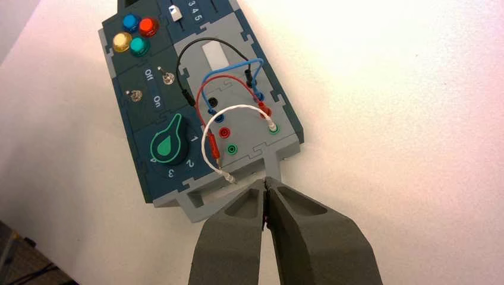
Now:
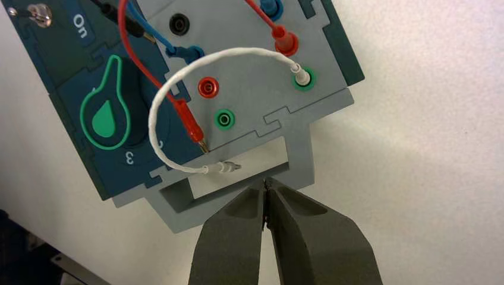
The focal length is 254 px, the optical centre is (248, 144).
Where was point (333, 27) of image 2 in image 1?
[287, 105]
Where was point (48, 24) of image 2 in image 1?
[138, 100]
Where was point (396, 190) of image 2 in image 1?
[338, 208]
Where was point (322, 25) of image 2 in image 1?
[282, 105]
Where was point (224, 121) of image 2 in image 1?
[232, 150]
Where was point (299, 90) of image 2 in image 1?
[271, 134]
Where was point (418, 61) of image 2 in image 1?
[340, 131]
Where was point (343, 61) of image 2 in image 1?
[292, 120]
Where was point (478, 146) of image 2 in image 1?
[380, 178]
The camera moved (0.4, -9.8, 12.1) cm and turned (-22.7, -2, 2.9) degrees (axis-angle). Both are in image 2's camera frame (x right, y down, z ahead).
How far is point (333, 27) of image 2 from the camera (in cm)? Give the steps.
Same point in image 1: (287, 105)
Lens distortion: small
Without the rotation = (287, 105) rotated by (22.7, 2, -2.9) degrees = (298, -15)
Parallax in y = -15 - 27 = -42 px
Pixels from centre = -15 - 144 = -159 px
Depth = (focal length · move down - pixels from centre · move ahead) / parallax = (254 · (-9.8) - (-159) · 12.1) / (-42) = (-2489.2 - (-1923.9)) / (-42) = -565.3 / (-42) = 13.5 cm
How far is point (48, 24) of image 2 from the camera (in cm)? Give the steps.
Same point in image 1: (138, 100)
Lens distortion: small
Without the rotation = (138, 100) rotated by (22.7, 2, -2.9) degrees = (127, -9)
Parallax in x = 127 - 48 = 79 px
Pixels from centre = 127 - 248 = -121 px
Depth = (focal length · move right - pixels from centre · move ahead) / parallax = (254 · 0.4 - (-121) · 12.1) / 79 = (101.6 - (-1464.1)) / 79 = 1565.7 / 79 = 19.8 cm
